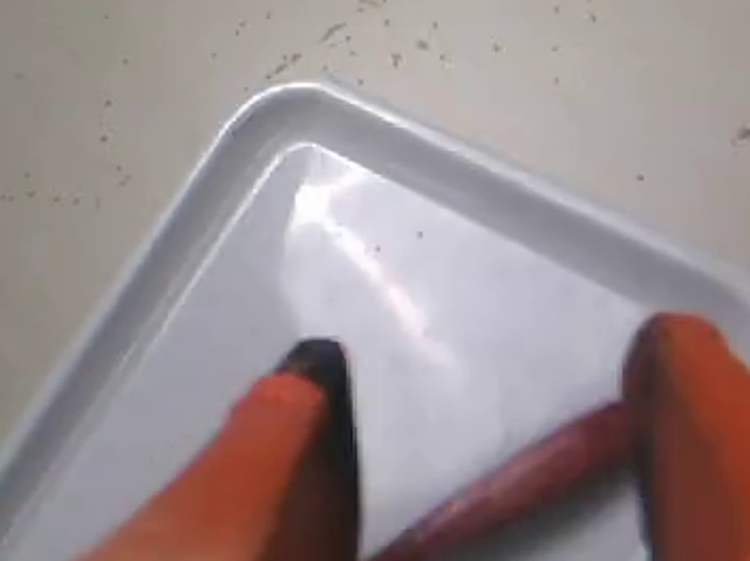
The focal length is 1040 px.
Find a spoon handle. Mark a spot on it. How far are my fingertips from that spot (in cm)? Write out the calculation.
Where the fingertips would meet: pixel (501, 422), depth ~ 12.0 cm
Spoon handle: pixel (515, 498), depth ~ 24.8 cm
Ahead = object depth - fingertip depth = 24.8 - 12.0 = 12.8 cm
Right of the fingertips ~ 0.5 cm
Down from the fingertips ~ 5.4 cm
Total distance = sqrt(ahead**2 + right**2 + down**2) = sqrt(12.8**2 + 0.5**2 + 5.4**2) = 13.9 cm
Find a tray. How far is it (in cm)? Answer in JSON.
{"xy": [428, 281], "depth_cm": 30.0}
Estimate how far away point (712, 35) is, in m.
0.299
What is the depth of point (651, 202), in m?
0.285
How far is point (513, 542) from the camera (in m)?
0.257
